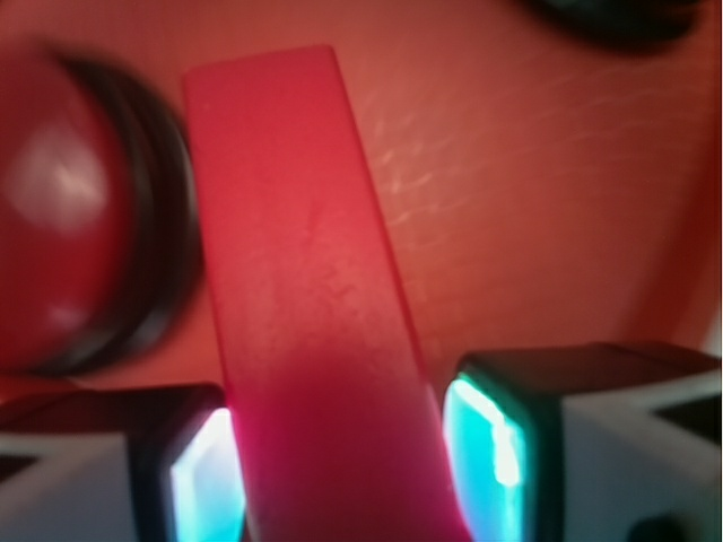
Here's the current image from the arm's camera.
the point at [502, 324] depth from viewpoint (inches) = 4.5
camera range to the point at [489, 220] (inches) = 4.7
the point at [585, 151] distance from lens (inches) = 4.7
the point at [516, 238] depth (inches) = 4.6
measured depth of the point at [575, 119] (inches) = 4.7
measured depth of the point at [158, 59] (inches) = 4.7
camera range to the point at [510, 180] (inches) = 4.7
